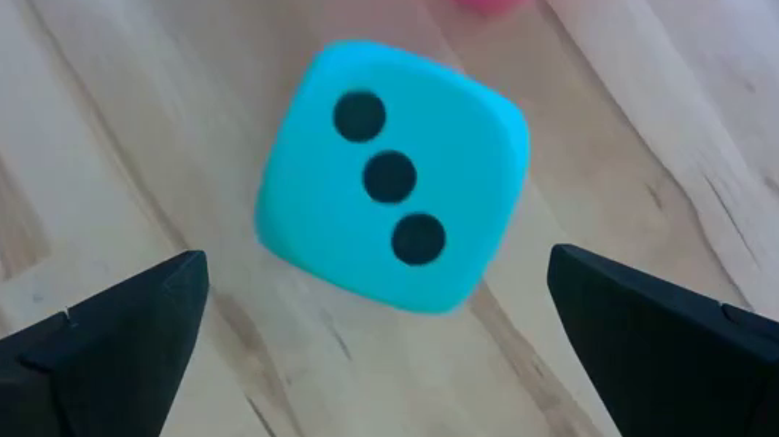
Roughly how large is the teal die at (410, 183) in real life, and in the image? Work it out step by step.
True span ≈ 7.9 cm
Endpoints: (278, 131), (506, 222)
Span in the image = √((506 - 278)² + (222 - 131)²) = 245 px
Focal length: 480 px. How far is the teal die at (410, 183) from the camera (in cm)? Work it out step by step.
Distance = focal length × true span / span in the image = 480 × 7.9 / 245 = 15.5 cm
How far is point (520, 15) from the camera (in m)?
0.225
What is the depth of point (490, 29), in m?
0.226
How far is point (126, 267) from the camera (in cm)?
24.1
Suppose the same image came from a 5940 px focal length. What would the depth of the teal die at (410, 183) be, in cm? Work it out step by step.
Distance = focal length × true span / span in the image = 5940 × 7.9 / 245 = 191.5 cm
